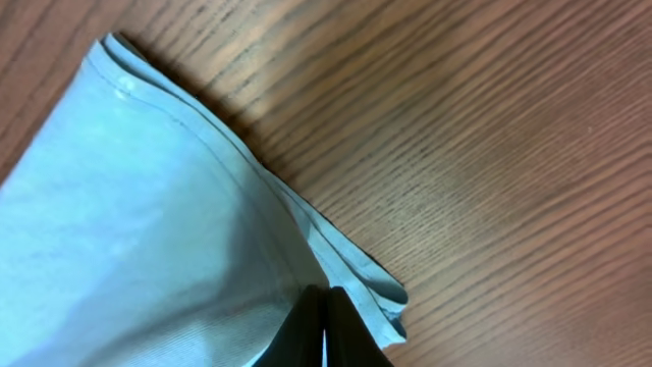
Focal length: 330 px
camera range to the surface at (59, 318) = 19.3 centimeters
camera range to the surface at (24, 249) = 17.2 centimeters
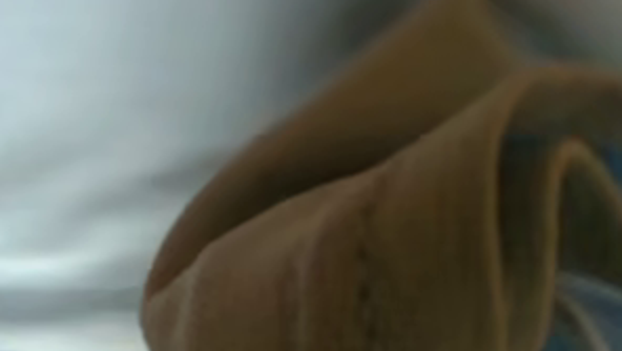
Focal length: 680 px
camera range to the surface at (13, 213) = 17.1 centimeters
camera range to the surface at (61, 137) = 16.8 centimeters
